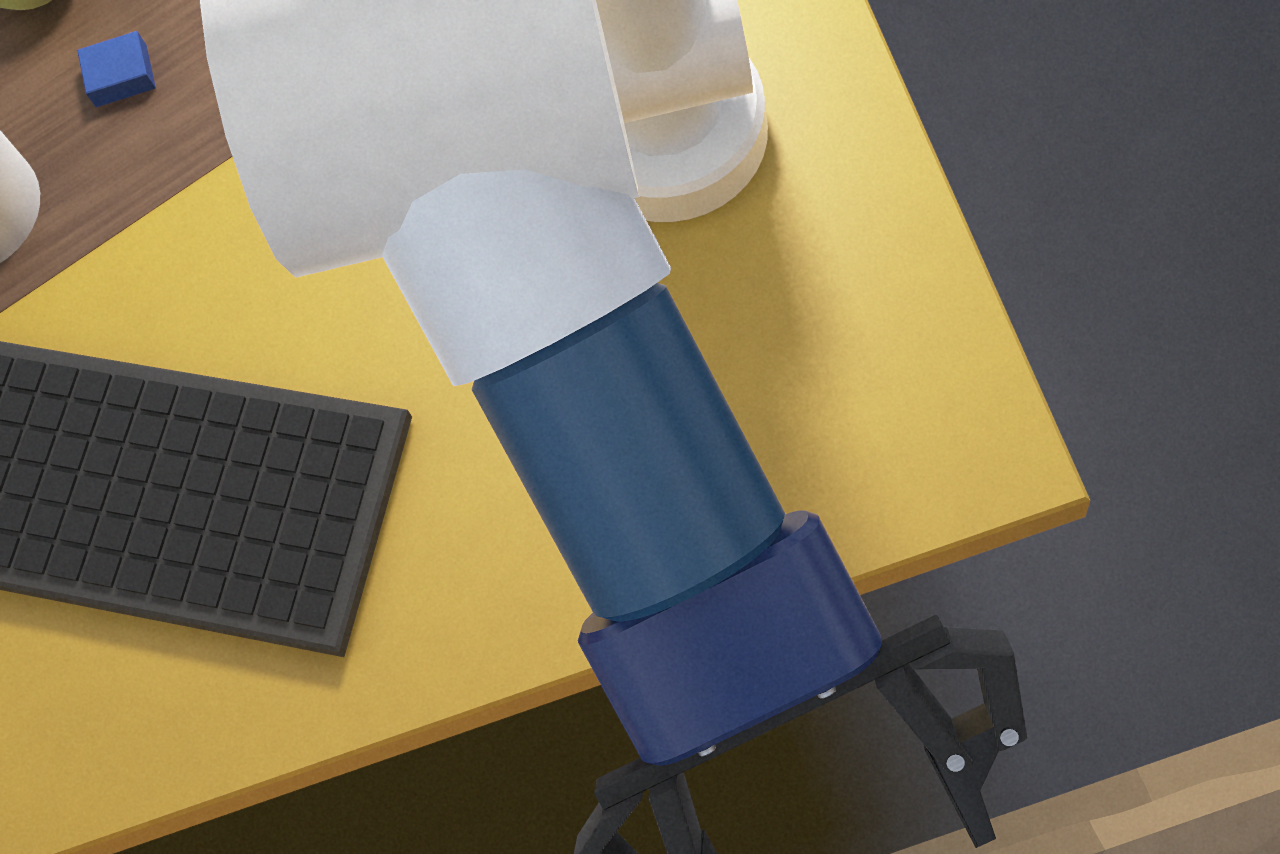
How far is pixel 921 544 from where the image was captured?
36.15 inches

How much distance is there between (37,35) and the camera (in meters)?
1.09

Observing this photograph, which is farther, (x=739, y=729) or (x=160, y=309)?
(x=160, y=309)

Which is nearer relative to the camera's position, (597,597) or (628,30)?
(597,597)

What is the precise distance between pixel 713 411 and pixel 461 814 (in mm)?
1255

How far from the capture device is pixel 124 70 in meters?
1.06

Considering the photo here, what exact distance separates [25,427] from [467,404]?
23.3 cm

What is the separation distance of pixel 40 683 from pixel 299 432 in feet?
0.59

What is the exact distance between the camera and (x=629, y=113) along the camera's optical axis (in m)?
0.92

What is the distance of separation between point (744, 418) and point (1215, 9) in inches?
44.06

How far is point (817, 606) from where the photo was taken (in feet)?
1.53

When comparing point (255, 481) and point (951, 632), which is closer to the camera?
point (951, 632)

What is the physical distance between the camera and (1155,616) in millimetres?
1646

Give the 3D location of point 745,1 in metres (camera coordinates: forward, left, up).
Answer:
(1.045, -0.059, 0.236)

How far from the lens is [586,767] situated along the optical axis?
5.441 ft

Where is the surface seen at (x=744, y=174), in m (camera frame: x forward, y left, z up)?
(0.987, -0.055, 0.132)

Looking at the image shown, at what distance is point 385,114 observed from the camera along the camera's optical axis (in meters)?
0.43
